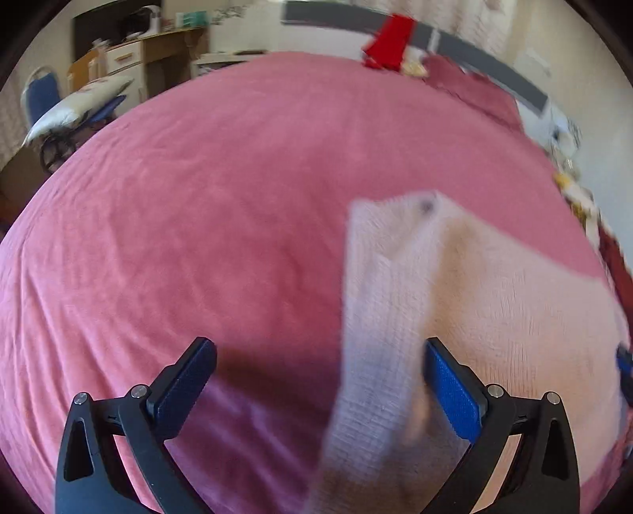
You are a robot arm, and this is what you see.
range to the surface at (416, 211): 166 millimeters.
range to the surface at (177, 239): 140 millimeters.
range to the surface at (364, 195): 181 millimeters.
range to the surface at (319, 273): 137 millimeters.
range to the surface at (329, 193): 177 millimeters.
